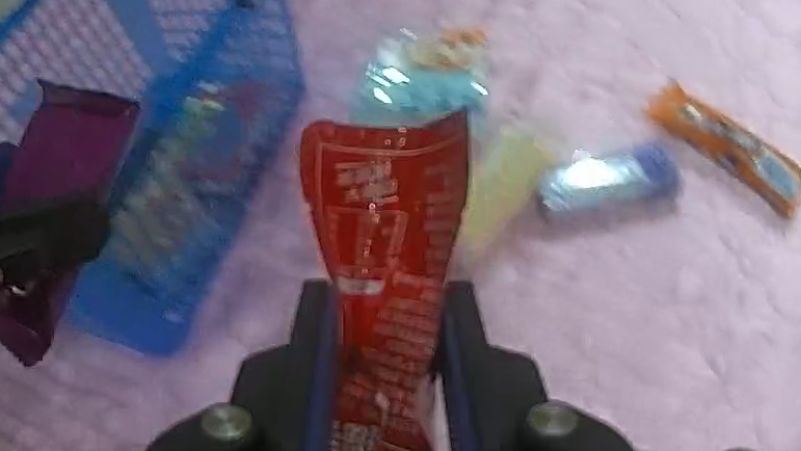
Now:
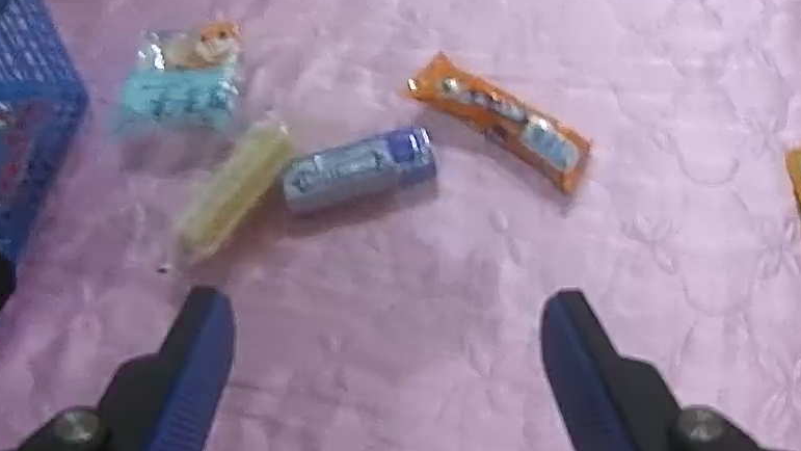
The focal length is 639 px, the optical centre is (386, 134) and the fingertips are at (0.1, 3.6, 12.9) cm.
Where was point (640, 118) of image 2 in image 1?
out of view
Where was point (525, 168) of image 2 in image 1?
[751, 193]
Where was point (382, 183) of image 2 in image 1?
[631, 197]
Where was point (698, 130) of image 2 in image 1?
out of view
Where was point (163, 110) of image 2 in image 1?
[417, 108]
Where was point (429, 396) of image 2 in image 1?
[673, 398]
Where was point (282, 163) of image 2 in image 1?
[534, 170]
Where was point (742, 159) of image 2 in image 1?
out of view
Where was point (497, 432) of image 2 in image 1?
[731, 430]
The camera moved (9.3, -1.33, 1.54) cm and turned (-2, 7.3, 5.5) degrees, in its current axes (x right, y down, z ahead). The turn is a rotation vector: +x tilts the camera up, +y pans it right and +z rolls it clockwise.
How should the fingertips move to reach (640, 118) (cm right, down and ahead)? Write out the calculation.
Same point in image 1: out of view, so can't triangulate
Depth by eye ≈ 33.7 cm
Right of the camera ≈ 14.2 cm
Down from the camera ≈ -0.9 cm
From the fingertips = (right, down, depth) − fingertips = (14.2, -0.9, 33.7) − (0.1, 3.6, 12.9) = (14.1, -4.5, 20.8) cm
Between the fingers? no
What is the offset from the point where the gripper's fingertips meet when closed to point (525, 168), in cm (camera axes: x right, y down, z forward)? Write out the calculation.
Same point in image 1: (751, 193)
Lens distortion: too large to triangulate
Depth by eye ≈ 32.9 cm
Right of the camera ≈ 7.3 cm
Down from the camera ≈ 1.8 cm
From the fingertips = (right, down, depth) − fingertips = (7.3, 1.8, 32.9) − (0.1, 3.6, 12.9) = (7.2, -1.8, 20.0) cm
Between the fingers? no
